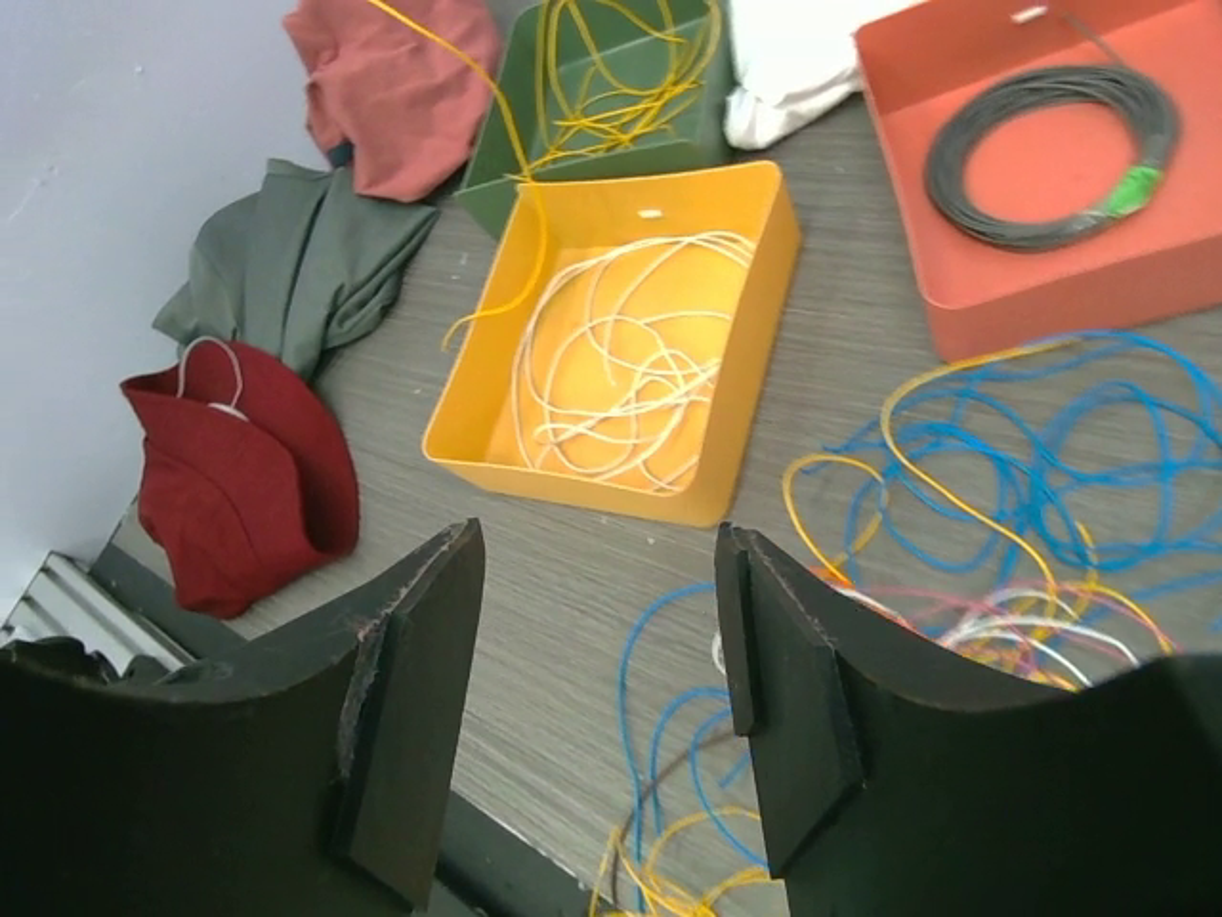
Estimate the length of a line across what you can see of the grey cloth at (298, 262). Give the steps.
True span ≈ 16.6 cm
Edge pixels: (257, 346), (344, 169)
Apparent span = sqrt((344 - 257)^2 + (346 - 169)^2) = 197 px
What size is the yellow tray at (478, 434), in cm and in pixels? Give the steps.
True span ≈ 20.2 cm
Edge pixels: (568, 503), (656, 177)
Apparent span = sqrt((656 - 568)^2 + (503 - 177)^2) = 338 px
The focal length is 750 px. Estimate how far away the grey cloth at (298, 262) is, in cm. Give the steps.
Depth = focal length * true span / apparent span = 750 * 16.6 / 197 = 63.2 cm
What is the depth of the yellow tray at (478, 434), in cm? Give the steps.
Depth = focal length * true span / apparent span = 750 * 20.2 / 338 = 44.8 cm
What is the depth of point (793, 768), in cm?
9.8
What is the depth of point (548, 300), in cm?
52.9
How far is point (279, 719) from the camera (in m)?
0.062
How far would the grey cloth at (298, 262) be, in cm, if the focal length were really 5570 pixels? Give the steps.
Depth = focal length * true span / apparent span = 5570 * 16.6 / 197 = 469.4 cm
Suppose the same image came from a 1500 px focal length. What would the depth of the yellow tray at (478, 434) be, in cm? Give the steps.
Depth = focal length * true span / apparent span = 1500 * 20.2 / 338 = 89.6 cm
